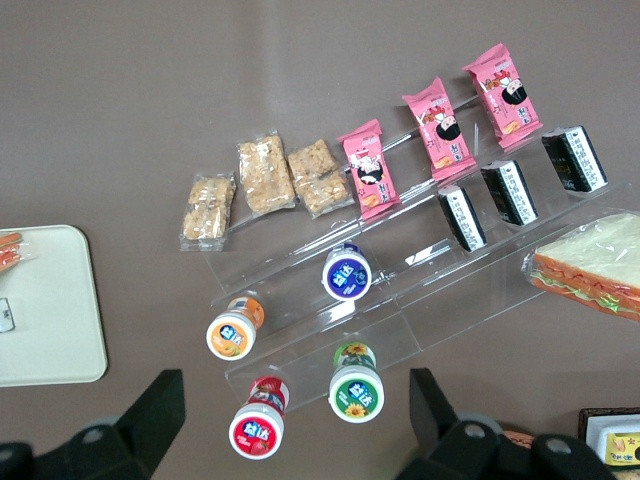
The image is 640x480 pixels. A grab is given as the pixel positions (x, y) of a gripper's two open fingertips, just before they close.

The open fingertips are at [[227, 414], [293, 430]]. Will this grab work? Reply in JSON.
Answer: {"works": true}

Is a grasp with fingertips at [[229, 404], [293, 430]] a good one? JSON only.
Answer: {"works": true}

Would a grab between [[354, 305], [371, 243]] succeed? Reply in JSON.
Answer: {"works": true}

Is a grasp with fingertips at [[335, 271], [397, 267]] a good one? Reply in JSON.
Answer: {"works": false, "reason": "finger_hits_object"}

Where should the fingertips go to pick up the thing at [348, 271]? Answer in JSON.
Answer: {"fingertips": [[316, 272], [378, 270]]}

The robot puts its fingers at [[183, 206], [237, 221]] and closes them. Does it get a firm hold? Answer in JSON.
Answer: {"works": true}

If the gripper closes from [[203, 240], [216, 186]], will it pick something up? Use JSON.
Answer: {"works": false, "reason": "too_narrow"}

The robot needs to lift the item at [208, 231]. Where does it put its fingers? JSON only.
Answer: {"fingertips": [[181, 209], [237, 216]]}

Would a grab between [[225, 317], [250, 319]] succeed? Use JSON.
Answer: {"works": false, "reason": "too_narrow"}

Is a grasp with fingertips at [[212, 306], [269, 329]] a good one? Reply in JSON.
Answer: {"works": true}

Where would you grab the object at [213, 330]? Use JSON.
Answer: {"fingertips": [[202, 327], [271, 330]]}

